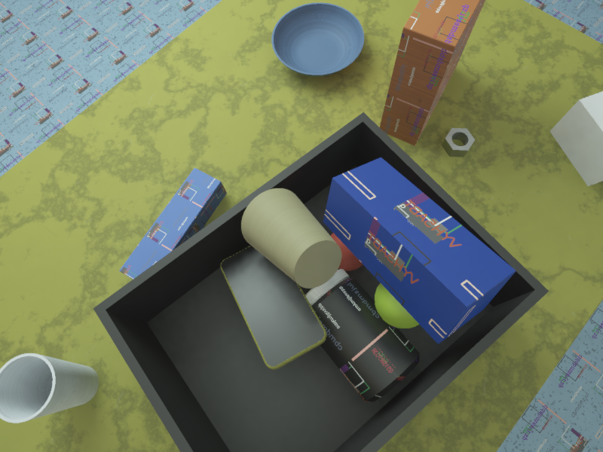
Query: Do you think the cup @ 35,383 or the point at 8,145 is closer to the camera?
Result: cup @ 35,383
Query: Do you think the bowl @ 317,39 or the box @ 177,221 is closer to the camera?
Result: box
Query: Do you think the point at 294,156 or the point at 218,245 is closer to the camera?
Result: point at 218,245
